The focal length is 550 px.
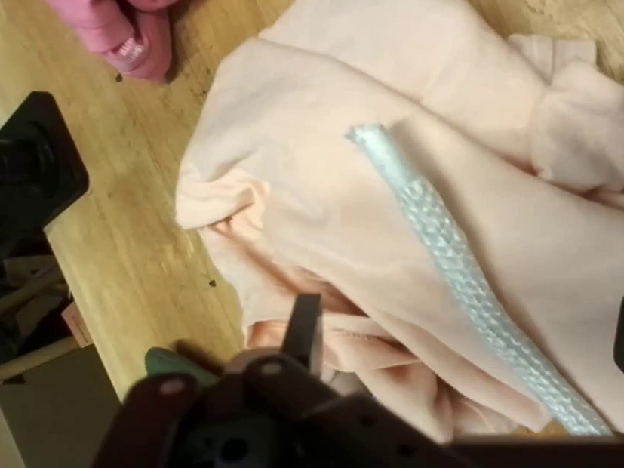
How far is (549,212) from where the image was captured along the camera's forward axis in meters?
0.17

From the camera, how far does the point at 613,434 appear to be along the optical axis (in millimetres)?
198

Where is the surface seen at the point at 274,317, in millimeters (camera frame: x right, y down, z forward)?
(-16, 36, 244)

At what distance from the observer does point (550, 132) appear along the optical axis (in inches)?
6.69

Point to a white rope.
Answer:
[456,265]

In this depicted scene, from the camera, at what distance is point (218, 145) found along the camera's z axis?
25.9 centimetres

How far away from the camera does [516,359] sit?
194 millimetres

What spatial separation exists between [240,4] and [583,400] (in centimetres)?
24.5

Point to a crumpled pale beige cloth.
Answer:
(456, 90)

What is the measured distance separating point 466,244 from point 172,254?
22.6 centimetres

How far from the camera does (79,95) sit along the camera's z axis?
384 mm

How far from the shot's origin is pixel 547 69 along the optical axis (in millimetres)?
185

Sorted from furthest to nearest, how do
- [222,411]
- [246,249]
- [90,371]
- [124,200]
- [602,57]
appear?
[90,371] > [124,200] > [246,249] > [602,57] > [222,411]

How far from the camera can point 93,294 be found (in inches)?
16.82

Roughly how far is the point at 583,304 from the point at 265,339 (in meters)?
0.14

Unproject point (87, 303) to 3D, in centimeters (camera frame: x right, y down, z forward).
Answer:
(-16.7, 5.2, 43.4)

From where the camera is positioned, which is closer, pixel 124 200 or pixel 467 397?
pixel 467 397

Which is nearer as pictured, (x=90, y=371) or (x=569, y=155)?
(x=569, y=155)

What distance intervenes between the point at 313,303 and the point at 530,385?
0.330 ft
